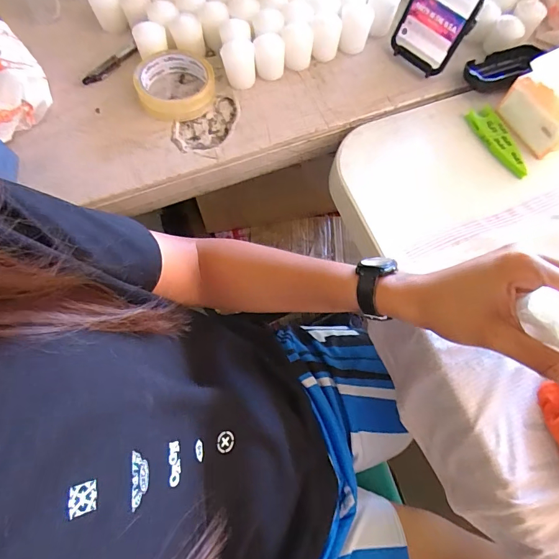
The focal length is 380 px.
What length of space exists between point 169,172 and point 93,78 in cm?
17.1

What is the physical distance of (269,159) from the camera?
464 millimetres

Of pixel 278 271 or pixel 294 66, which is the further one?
pixel 294 66

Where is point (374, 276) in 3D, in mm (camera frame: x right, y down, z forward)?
(76, -3, 299)

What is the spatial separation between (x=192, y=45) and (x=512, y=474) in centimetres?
59.7

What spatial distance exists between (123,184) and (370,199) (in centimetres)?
28.2

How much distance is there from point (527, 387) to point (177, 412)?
31.5 centimetres

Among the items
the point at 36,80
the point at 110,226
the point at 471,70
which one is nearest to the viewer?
the point at 110,226

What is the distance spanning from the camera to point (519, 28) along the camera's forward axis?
0.466m

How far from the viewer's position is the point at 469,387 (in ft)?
1.148

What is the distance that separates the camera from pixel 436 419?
15.13 inches

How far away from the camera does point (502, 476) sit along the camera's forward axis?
324 millimetres

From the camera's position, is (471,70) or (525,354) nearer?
(525,354)

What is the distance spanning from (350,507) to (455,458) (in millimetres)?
153

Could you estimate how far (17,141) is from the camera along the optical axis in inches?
17.45

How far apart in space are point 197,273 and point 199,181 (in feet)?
0.448

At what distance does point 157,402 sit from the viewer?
25.0 cm

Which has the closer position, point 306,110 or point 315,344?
point 306,110

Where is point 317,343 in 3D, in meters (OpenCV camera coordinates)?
(0.054, 0.089, 0.533)

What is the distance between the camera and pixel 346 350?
527 millimetres

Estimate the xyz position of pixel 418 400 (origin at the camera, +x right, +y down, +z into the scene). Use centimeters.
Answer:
(14.8, 12.8, 39.9)

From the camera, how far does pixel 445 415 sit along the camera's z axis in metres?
0.370

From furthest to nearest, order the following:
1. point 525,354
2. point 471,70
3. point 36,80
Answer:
point 471,70 → point 36,80 → point 525,354
